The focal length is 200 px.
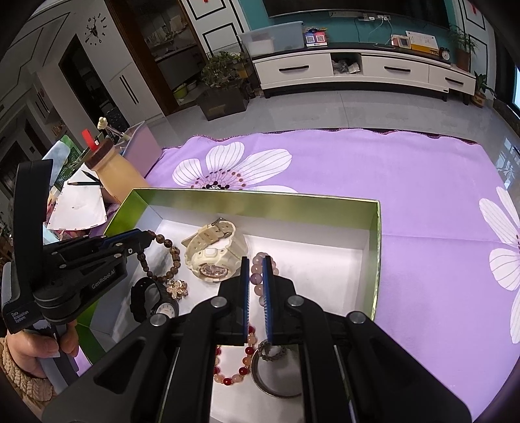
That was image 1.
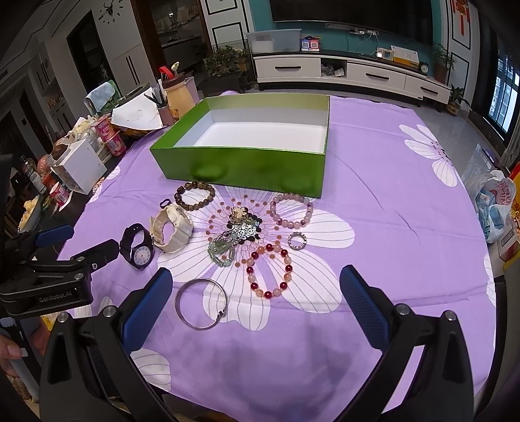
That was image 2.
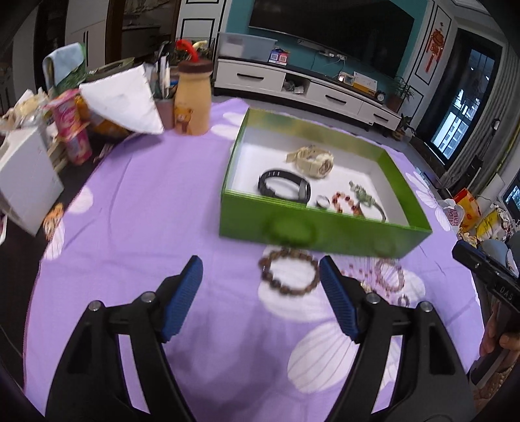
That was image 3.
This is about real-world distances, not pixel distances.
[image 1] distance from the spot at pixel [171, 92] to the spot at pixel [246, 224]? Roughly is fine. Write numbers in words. two hundred eighty-four centimetres
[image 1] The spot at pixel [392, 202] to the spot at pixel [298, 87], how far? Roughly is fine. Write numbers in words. one hundred fifty-seven centimetres
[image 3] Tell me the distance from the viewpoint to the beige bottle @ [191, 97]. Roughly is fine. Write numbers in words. twenty-nine centimetres
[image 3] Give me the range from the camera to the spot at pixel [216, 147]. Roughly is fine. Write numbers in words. thirty-three centimetres
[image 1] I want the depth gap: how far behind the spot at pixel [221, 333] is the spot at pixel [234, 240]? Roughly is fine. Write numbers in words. twelve centimetres
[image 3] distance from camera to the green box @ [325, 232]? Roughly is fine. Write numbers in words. twenty centimetres
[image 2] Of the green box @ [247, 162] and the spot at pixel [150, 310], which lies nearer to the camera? the spot at pixel [150, 310]
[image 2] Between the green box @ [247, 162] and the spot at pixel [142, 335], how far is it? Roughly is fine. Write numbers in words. twenty-two centimetres
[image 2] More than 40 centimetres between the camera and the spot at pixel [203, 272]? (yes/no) no
